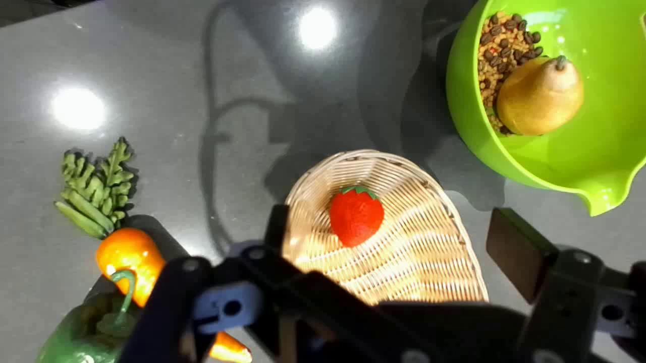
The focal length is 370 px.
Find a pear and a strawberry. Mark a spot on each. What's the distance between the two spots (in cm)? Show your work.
Pear: at (540, 98), depth ≈ 30.0 cm
Strawberry: at (356, 216), depth ≈ 29.3 cm
Difference in the image plane ≈ 17.8 cm
Depth difference = 30.0 - 29.3 = 0.7 cm
Straight-line distance = √(difference in the image plane² + depth difference²) = √(17.8² + 0.7²) = 17.8 cm
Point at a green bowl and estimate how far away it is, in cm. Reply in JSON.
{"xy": [467, 116], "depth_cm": 28.6}
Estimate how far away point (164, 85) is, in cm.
30.4
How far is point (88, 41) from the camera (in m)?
0.290
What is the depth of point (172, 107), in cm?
30.6
